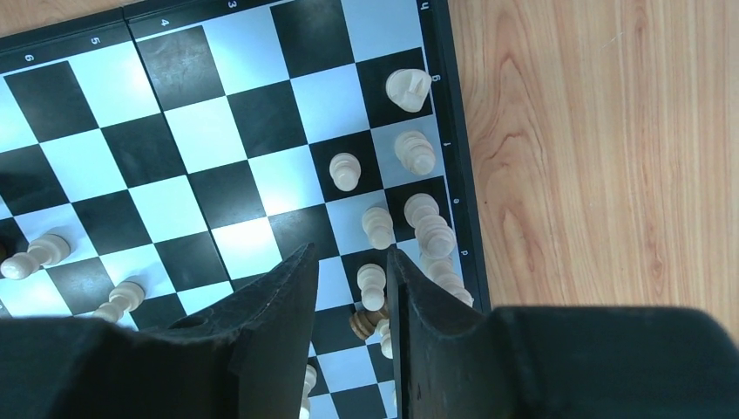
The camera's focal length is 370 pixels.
please estimate depth for the cream pawn near (372, 284)
Measure in millimeters. Digits only. 198
Depth of the spot at (125, 286) from the viewer in millimeters? Digits only. 205
From this vantage point, how far off is the spot at (241, 210) in millimeters? Digits only. 197
Is the spot at (367, 62) less than 100 mm away from where the picture was taken? no
The spot at (508, 36) from the cream pawn near (372, 284), distance in millimeters? Digits only. 145
